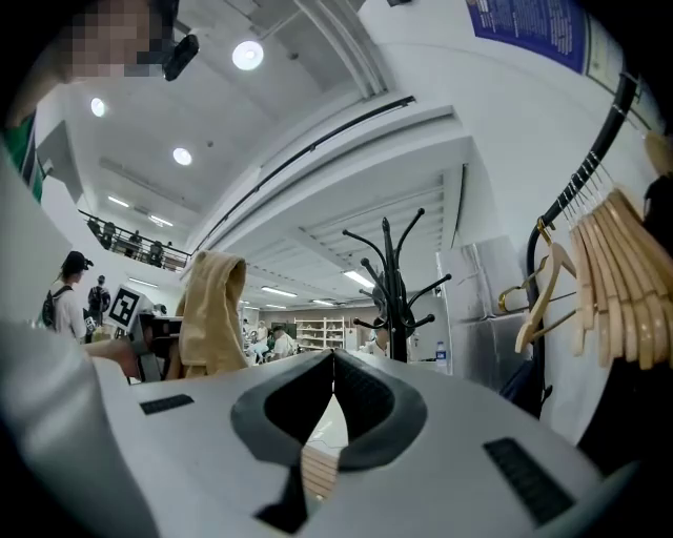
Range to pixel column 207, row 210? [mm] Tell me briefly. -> Pixel column 207, row 210 is at a depth of 4394 millimetres.
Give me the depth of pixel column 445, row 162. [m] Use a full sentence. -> The distance between the lens and pixel column 445, row 162 is 0.853 metres.
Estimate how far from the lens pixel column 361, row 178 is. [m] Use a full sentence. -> From where the picture was taken, pixel column 361, row 178 is about 1.059 metres away.
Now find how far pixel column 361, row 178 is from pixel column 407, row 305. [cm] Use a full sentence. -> The segment joining pixel column 407, row 305 and pixel column 361, row 178 has a length of 97.4 centimetres.
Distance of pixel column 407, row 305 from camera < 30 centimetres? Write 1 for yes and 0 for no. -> 0
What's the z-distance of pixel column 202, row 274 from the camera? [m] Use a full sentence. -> Along the camera's viewing axis, pixel column 202, row 274 is 0.206 metres out.
